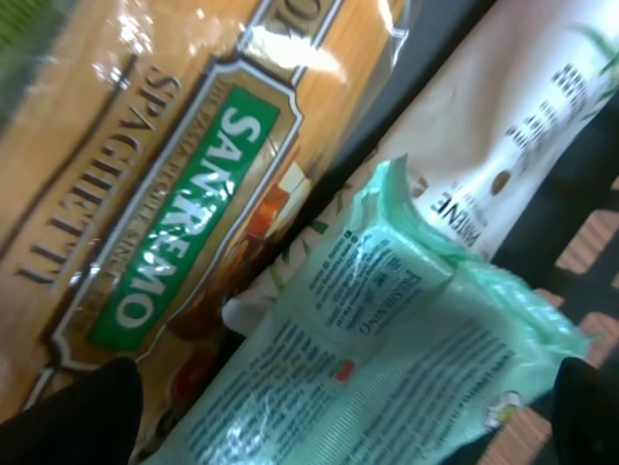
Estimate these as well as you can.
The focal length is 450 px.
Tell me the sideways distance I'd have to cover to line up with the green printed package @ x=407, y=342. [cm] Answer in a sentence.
My estimate is 1.8 cm to the right.

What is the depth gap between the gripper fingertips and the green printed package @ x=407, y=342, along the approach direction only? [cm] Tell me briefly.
About 1.6 cm, forward only.

